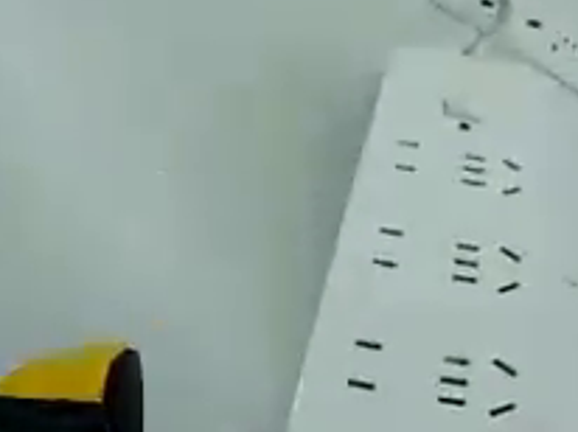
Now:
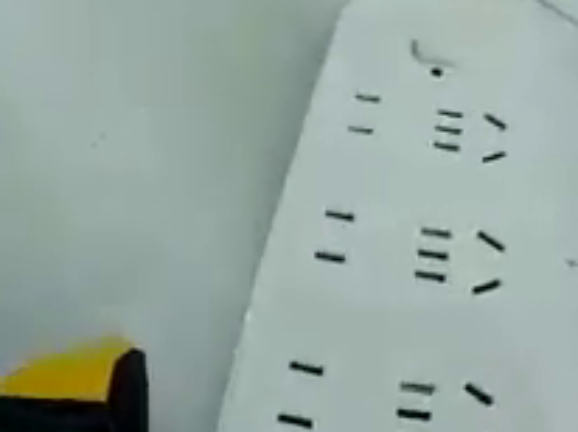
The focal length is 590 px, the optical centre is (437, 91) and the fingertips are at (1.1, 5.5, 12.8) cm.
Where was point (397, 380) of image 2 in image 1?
[440, 355]
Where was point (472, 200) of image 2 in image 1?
[496, 223]
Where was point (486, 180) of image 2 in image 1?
[507, 209]
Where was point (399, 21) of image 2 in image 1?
[432, 83]
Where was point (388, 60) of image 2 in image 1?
[424, 114]
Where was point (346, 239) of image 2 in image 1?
[396, 250]
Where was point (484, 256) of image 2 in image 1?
[505, 265]
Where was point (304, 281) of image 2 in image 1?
[365, 280]
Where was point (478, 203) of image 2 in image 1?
[500, 225]
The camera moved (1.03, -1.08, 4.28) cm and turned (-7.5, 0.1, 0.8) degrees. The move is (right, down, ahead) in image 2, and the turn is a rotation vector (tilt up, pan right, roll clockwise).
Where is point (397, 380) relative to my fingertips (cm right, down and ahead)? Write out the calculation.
Match in image 1: (440, 355)
Lens distortion: significant, but it mostly cancels in the depth
Without the rotation = (440, 355) rotated by (7.5, -0.1, -0.8) degrees = (442, 267)
Disparity in y = 267 - 380 = -113 px
Pixels from centre = 267 - 91 = 176 px
Depth = (focal length · move down - pixels from centre · move ahead) / disparity = (590 · (-1.08) - 176 · 4.28) / (-113) = (-637.2 - 753.28) / (-113) = -1390.48 / (-113) = 12.3 cm
Right of the camera ≈ -0.9 cm
Down from the camera ≈ 6.6 cm
Offset = (right, down, depth) - fingertips = (-0.9, 6.6, 12.3) - (1.1, 5.5, 12.8) = (-2.0, 1.1, -0.5) cm
Would closing now pinch that exact spot? maybe
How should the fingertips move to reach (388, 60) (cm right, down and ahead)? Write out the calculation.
Match in image 1: (424, 114)
Lens distortion: small
Without the rotation = (424, 114) rotated by (7.5, -0.1, -0.8) degrees = (423, 37)
Disparity in x = 423 - 388 = 35 px
Pixels from centre = 423 - 437 = -14 px
Depth = (focal length · move right - pixels from centre · move ahead) / disparity = (590 · 1.03 - (-14) · 4.28) / 35 = (607.7 - (-59.92)) / 35 = 667.62 / 35 = 19.1 cm
Right of the camera = (x - centre x) · depth / focal length = (388 - 437) · 19.1 / 590 = -1.6 cm
Down from the camera = (y - centre y) · depth / focal length = (60 - 91) · 19.1 / 590 = -1.0 cm
Offset = (right, down, depth) - fingertips = (-1.6, -1.0, 19.1) - (1.1, 5.5, 12.8) = (-2.7, -6.5, 6.3) cm
Would closing now pinch that exact spot? no
